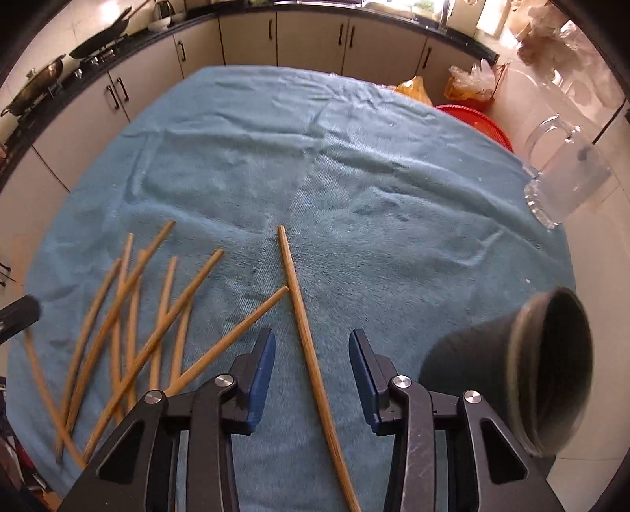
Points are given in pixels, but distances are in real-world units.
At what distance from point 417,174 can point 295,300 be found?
0.173 meters

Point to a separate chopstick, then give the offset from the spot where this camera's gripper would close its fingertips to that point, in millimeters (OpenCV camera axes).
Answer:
[303, 315], offset (-6, -9, 25)

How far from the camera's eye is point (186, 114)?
0.781 feet

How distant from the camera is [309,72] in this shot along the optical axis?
0.294m

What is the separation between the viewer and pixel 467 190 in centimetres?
21.1

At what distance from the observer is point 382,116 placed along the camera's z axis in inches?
9.88

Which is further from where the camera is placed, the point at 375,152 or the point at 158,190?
the point at 375,152

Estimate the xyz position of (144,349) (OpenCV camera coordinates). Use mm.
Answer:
(-115, 53, 133)

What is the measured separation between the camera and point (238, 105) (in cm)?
24.5

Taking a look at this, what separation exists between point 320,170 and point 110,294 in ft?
0.706

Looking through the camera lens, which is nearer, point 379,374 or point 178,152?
point 379,374

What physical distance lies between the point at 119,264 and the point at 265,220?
0.134m

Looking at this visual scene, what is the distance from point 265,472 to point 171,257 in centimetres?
17.0

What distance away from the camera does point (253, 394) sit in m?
0.074

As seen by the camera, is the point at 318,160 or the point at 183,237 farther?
the point at 318,160

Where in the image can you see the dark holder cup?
[551,373]

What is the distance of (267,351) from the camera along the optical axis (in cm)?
10.2

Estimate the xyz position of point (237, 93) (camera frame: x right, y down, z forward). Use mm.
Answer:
(-102, -252, 260)

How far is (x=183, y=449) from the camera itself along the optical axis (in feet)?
0.383
